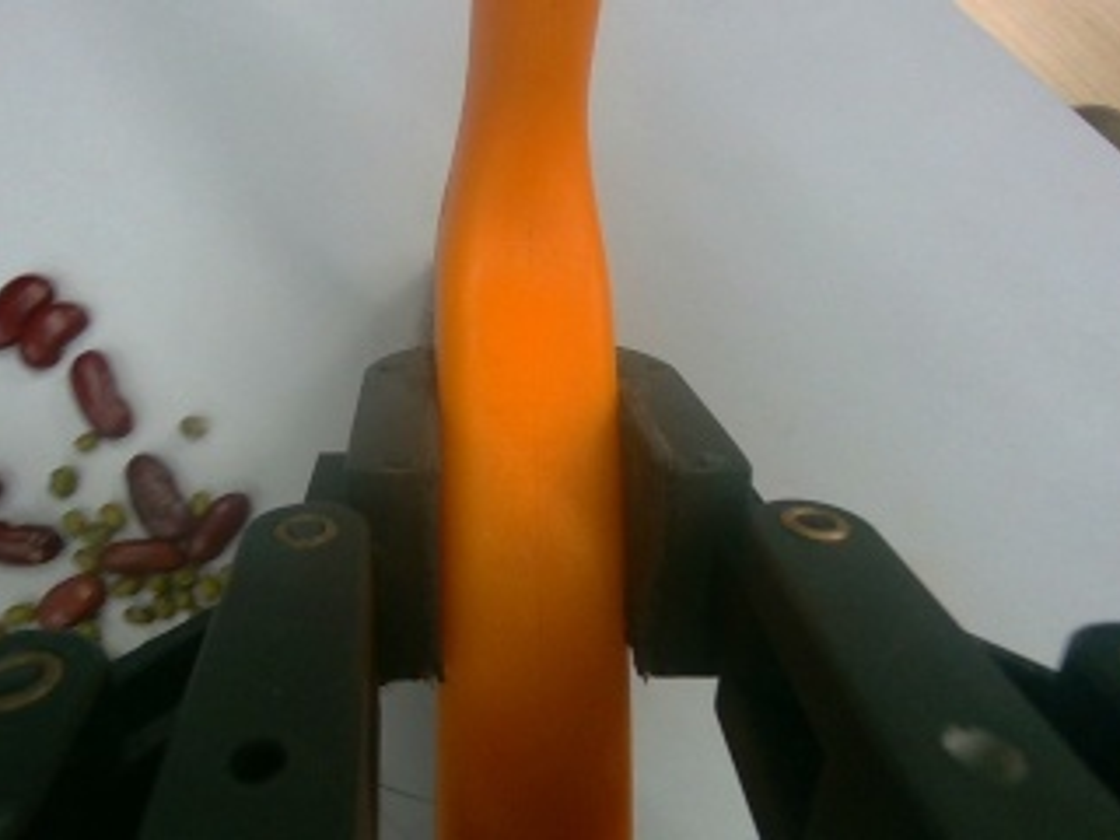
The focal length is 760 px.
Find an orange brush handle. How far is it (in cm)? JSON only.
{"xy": [533, 694], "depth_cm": 8.3}
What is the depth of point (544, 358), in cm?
8.3
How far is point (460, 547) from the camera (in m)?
0.085
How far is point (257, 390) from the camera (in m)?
0.153
